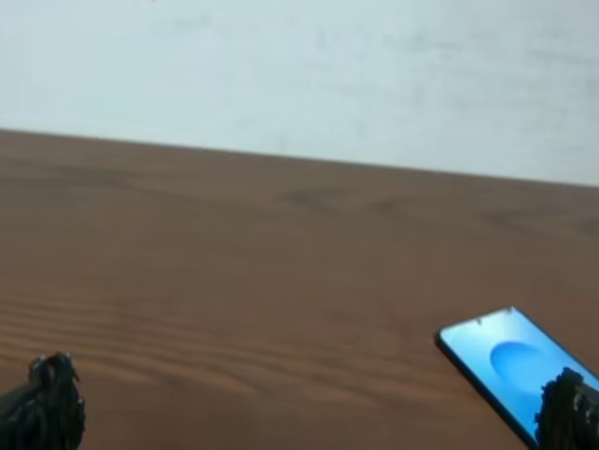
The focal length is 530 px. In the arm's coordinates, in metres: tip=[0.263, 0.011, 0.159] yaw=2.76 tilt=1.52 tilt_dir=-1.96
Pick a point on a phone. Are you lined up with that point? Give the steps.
Phone: pixel (497, 348)
Where the gripper would land if lowered straight down: below the image
Error right in the image ≈ 0.138 m
Error up in the image ≈ 0.196 m
Image right, in the arm's axes = (cos(yaw), sin(yaw)) = (cos(2.76), sin(2.76)) = (-0.928, 0.372)
Image up, in the arm's axes = (-sin(yaw), cos(yaw)) = (-0.372, -0.928)
Move = error right × image right + error up × image up = 0.138 × (-0.928, 0.372) + 0.196 × (-0.372, -0.928) = (-0.201, -0.131) m
Goal = tip + move = (0.263, 0.011) + (-0.201, -0.131) = (0.062, -0.120) m
Length of the move = √((-0.201)² + (-0.131)²) = 0.240 m
Lined up (within 0.02 m)? 0.240 ≥ 0.02, so no
